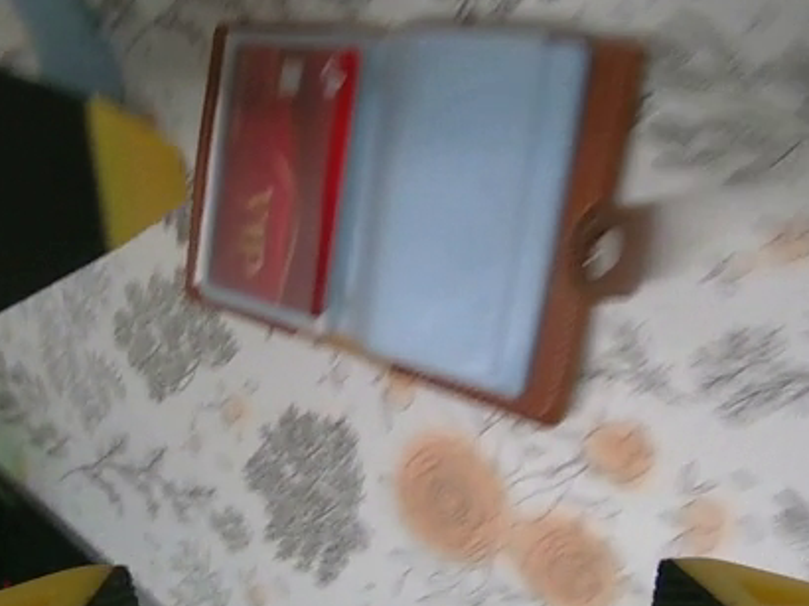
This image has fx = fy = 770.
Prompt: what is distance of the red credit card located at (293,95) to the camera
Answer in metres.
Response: About 0.251 metres.

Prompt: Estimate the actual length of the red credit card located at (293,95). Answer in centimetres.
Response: About 8.4 centimetres.

